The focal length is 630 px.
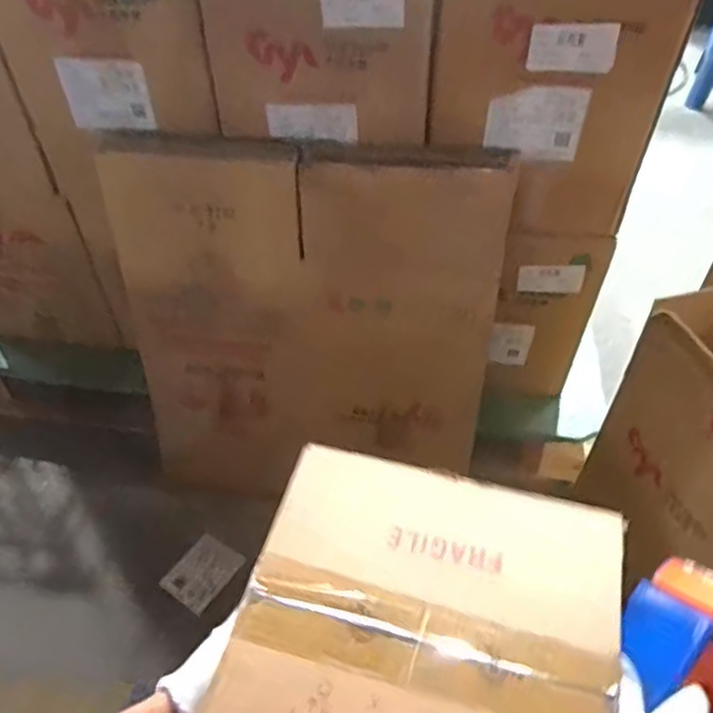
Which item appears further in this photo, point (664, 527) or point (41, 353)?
point (41, 353)

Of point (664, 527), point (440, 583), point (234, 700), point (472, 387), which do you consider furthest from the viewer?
point (472, 387)

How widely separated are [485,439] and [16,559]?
0.708m

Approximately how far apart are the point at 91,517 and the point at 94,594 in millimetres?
120

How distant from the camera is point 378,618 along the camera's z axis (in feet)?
1.279

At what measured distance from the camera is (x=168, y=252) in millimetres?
767

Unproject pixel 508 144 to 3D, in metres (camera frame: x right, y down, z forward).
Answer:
(0.165, -0.229, 0.677)

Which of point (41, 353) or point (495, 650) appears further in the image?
point (41, 353)

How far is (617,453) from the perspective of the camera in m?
0.791

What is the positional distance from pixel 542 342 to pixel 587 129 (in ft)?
1.030

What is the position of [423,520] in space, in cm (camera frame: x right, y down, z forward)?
(4.6, 11.4, 43.2)

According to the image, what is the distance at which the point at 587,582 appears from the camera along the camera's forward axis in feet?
1.317

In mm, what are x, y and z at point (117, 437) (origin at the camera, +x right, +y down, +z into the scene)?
(-388, 131, 1013)

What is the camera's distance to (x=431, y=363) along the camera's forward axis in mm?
802

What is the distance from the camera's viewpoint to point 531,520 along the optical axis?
0.434m

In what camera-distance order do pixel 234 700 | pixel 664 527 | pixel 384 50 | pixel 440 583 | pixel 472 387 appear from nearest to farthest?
pixel 234 700 → pixel 440 583 → pixel 384 50 → pixel 664 527 → pixel 472 387

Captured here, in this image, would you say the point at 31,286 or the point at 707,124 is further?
the point at 707,124

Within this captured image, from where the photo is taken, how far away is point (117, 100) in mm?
713

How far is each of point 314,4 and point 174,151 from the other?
22.3cm

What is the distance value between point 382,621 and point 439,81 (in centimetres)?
52.1

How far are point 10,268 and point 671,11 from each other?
92.0cm

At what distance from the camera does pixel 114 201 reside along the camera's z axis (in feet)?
2.447

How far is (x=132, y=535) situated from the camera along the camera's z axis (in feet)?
3.010
